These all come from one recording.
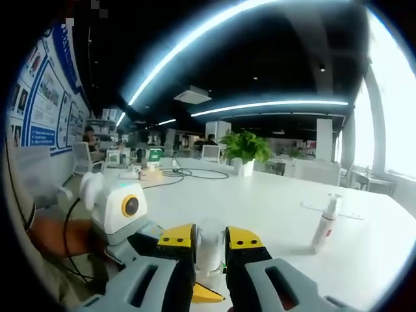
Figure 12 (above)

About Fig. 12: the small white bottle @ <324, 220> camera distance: 0.17 meters
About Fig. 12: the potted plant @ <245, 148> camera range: 0.86 meters
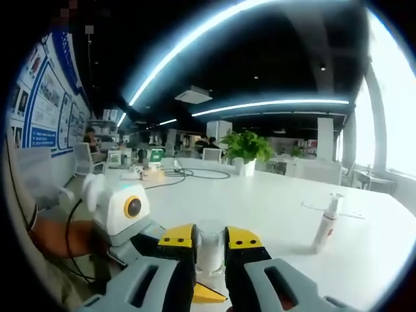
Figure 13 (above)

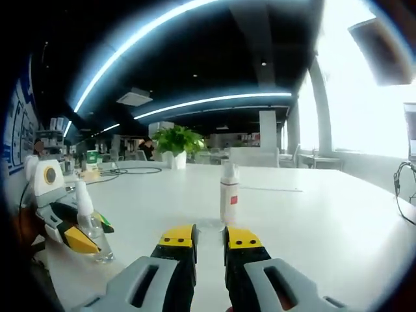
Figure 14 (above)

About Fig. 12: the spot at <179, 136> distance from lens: 5.18 meters
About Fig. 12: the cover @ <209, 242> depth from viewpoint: 0.10 meters
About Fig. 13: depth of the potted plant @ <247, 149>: 0.86 meters
